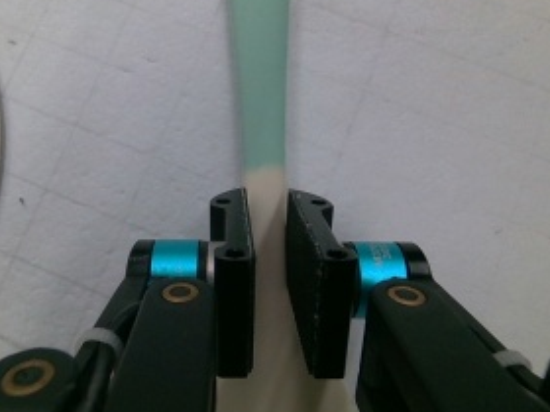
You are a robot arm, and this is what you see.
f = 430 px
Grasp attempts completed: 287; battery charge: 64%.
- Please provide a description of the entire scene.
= Two black gripper jaws with bright blue fittings extend from the bottom of the picture, on either side of a long object that is pale green at the top and off-white below. The background is a pale surface marked with faint lines. A small part of something dark is visible at the left edge.
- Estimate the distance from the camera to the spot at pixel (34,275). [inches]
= 4.2
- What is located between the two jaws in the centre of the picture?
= A long, two-coloured object
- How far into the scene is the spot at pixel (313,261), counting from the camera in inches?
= 3.0
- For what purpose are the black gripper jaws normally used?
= They are normally used to grasp and hold objects.
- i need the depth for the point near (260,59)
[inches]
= 4.8
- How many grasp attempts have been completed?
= A total of 287 grasp attempts have been completed.
